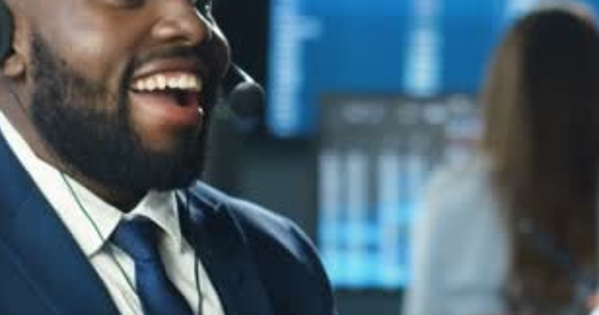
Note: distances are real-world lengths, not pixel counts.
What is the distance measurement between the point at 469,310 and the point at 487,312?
1.3 inches

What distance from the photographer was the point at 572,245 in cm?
288

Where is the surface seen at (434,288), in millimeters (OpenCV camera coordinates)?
(240, 234, 2953)

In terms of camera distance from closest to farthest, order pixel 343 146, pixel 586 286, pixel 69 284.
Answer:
pixel 69 284 < pixel 586 286 < pixel 343 146

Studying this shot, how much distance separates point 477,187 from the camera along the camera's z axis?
9.68 feet

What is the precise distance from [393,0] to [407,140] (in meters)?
0.79

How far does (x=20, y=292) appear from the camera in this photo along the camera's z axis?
3.73ft

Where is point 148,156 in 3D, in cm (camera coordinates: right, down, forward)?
(-11, 0, 118)

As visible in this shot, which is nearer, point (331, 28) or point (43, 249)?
point (43, 249)

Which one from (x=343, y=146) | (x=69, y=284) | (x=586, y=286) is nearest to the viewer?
(x=69, y=284)

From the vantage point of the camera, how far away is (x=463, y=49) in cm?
417

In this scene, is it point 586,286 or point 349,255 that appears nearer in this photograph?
point 586,286

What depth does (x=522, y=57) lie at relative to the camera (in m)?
2.93

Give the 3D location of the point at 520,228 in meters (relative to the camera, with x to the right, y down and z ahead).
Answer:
(0.38, 0.12, 2.89)

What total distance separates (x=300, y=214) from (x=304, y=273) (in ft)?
9.53

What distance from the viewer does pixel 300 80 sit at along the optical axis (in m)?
4.14

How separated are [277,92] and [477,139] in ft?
3.62

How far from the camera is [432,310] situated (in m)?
2.96

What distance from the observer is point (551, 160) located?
114 inches

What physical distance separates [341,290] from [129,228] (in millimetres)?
2241

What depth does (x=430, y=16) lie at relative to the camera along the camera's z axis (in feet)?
13.6

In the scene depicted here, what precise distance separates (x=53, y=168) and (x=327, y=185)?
223 centimetres

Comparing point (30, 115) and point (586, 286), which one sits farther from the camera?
point (586, 286)
